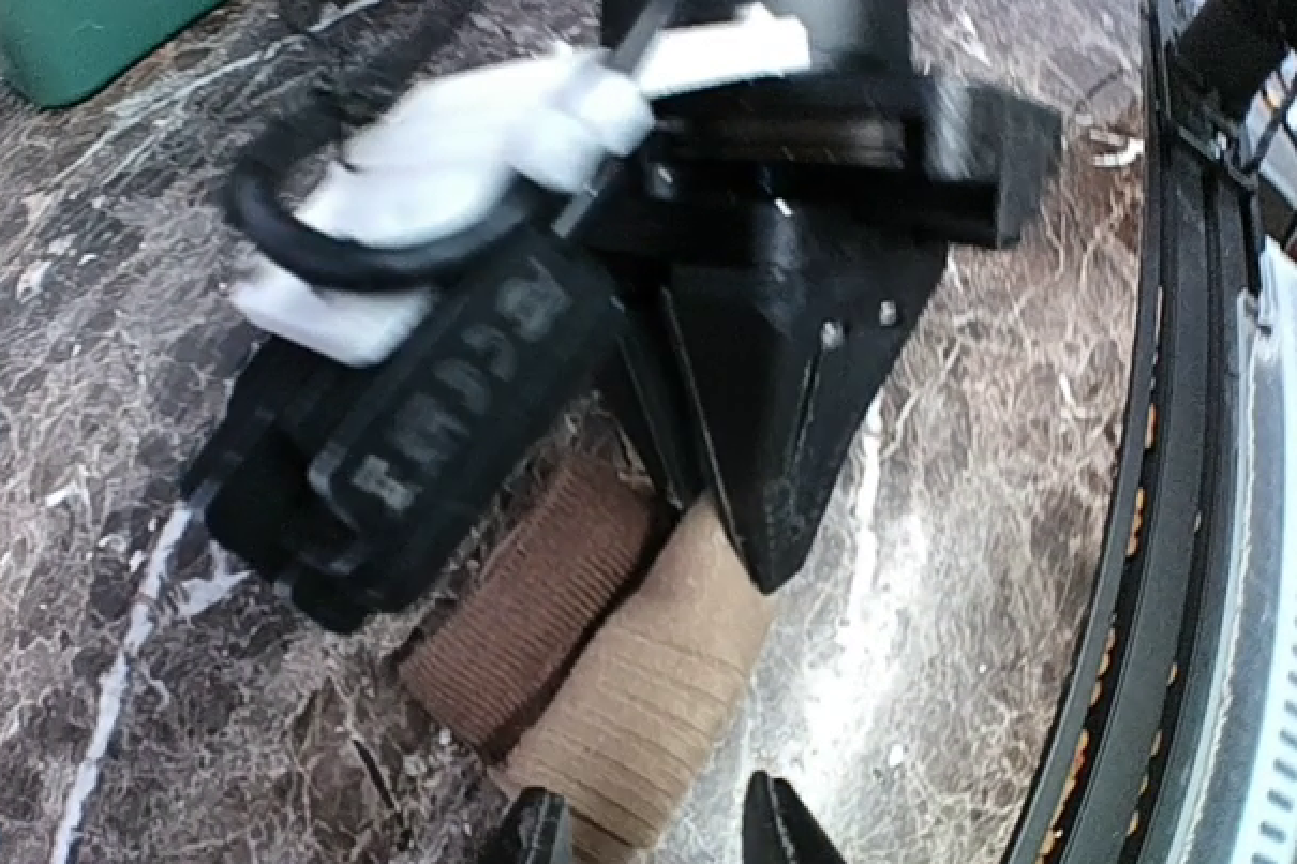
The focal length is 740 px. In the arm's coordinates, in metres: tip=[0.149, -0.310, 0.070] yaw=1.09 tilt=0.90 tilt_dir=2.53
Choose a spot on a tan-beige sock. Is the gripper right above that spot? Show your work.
Tan-beige sock: at (622, 742)
Going straight down, the gripper lands at: (625, 802)
Offset right in the image ≈ -0.001 m
Offset up in the image ≈ 0.012 m
Image right, in the arm's axes = (cos(yaw), sin(yaw)) = (cos(1.09), sin(1.09)) = (0.462, 0.887)
Image up, in the arm's axes = (-sin(yaw), cos(yaw)) = (-0.887, 0.462)
Move = offset right * image right + offset up * image up = -0.001 * (0.462, 0.887) + 0.012 * (-0.887, 0.462) = (-0.011, 0.005) m
Goal = tip + move = (0.149, -0.310) + (-0.011, 0.005) = (0.138, -0.305) m
Distance to move = sqrt((-0.011)^2 + 0.005^2) = 0.012 m
Lined up (within 0.02 m)? 0.012 < 0.02, so yes
